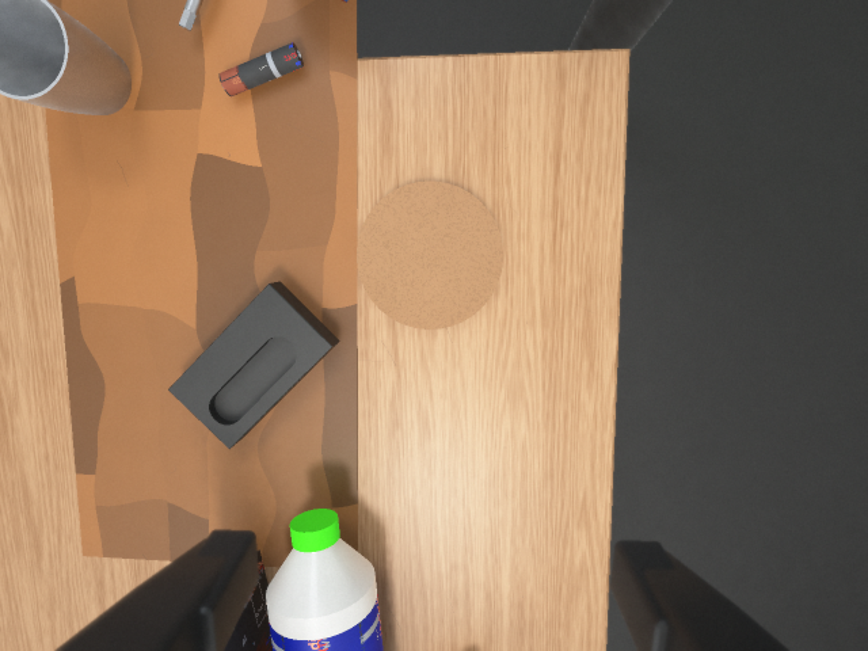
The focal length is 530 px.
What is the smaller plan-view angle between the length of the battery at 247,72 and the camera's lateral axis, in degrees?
20 deg.
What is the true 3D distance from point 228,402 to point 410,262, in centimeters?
15 cm.
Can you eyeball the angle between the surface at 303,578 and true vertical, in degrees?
51 deg.
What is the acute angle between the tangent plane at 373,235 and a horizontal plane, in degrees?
0 deg.
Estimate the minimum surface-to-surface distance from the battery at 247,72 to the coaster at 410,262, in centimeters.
9 cm.
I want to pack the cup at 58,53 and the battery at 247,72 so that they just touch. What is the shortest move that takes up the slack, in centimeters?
6 cm.
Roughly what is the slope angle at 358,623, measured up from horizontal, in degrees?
53 deg.
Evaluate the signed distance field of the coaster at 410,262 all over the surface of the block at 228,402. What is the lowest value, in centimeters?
4 cm.
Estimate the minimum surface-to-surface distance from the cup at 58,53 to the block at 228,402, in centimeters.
14 cm.
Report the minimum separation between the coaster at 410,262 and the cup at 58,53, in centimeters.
17 cm.
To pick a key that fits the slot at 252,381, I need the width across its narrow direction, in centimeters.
2 cm.
